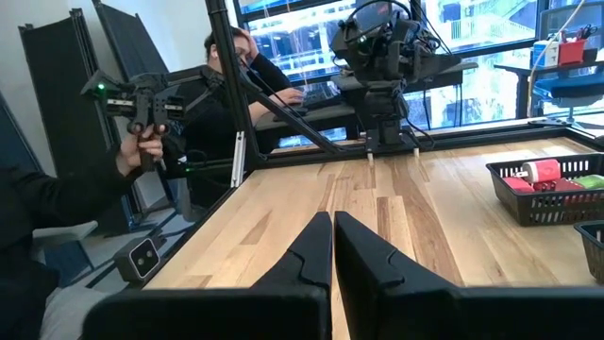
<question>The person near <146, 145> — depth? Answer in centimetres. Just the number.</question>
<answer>56.0</answer>
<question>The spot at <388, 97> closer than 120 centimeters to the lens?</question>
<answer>Yes.</answer>
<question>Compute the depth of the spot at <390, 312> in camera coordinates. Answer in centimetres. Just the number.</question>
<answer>5.5</answer>
